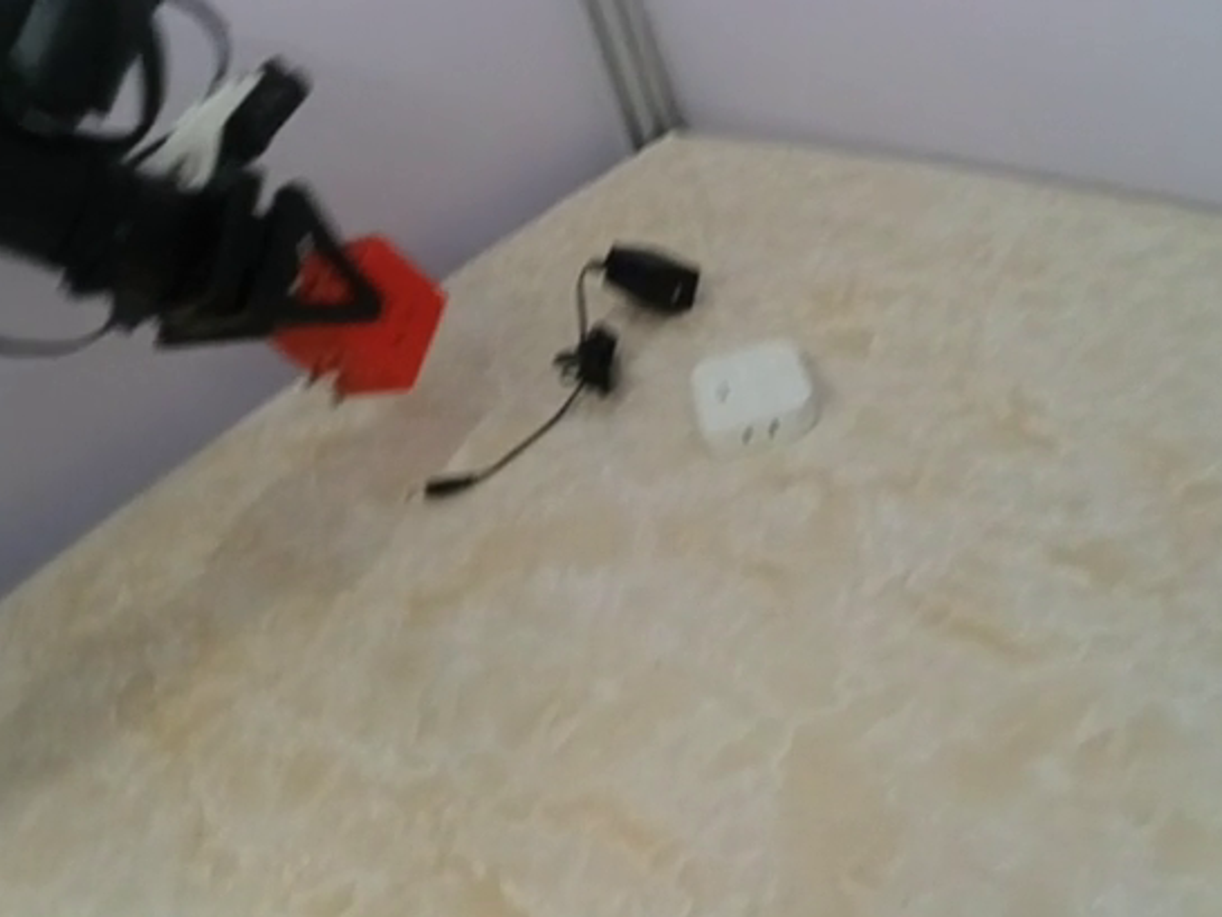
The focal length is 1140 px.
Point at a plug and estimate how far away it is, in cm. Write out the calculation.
Position in the image: (662, 281)
Edge pixels: (641, 304), (658, 253)
Size in pixels = √((658 − 641)² + (304 − 253)²) = 54 px
Real size ≈ 3.1 cm
Depth = focal length × real size ÷ size in pixels = 1140 × 3.1 ÷ 54 = 65.4 cm
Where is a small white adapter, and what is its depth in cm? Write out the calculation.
Position in the image: (758, 402)
Edge pixels: (698, 412), (811, 383)
Size in pixels = √((811 − 698)² + (412 − 383)²) = 117 px
Real size ≈ 5.6 cm
Depth = focal length × real size ÷ size in pixels = 1140 × 5.6 ÷ 117 = 54.6 cm
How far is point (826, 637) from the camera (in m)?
0.436
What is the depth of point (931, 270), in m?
0.613
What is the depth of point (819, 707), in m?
0.411
